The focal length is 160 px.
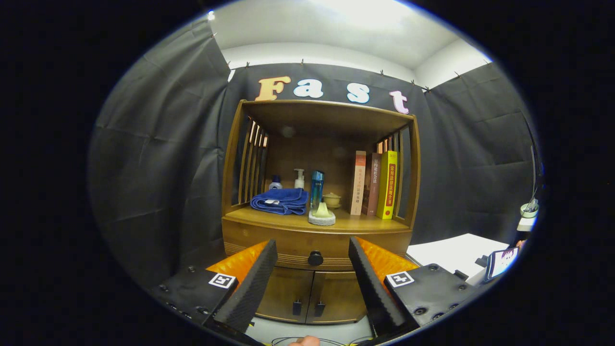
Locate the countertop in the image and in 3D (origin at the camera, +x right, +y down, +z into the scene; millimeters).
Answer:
(355,223), at (133, 156, 453)

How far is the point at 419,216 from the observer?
1.050 metres

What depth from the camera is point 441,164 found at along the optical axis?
3.562ft

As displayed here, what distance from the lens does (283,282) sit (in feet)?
1.195

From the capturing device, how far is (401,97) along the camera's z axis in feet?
3.814

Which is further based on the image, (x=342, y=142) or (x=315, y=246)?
(x=342, y=142)

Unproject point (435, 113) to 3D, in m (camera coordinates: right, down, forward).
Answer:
(1.304, -0.805, 1.131)

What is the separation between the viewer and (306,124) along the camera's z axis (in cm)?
59.2

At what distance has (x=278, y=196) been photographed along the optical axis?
1.783 ft

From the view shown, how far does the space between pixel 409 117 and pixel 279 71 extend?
52.40 inches

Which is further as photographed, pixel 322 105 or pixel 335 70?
pixel 335 70

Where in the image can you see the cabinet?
(230, 192)

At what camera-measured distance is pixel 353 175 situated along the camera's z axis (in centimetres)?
63.0

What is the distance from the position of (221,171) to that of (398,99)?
1704mm

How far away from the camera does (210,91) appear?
84.6cm

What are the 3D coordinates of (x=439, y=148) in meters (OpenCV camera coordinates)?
(1.209, -0.333, 1.103)

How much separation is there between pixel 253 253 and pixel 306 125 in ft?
1.942

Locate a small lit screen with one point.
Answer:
(502, 262)

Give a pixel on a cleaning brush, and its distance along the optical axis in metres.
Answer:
(321, 215), 0.418 metres

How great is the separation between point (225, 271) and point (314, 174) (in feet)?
2.080

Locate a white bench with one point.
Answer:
[456, 252]

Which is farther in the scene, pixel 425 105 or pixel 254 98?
pixel 425 105
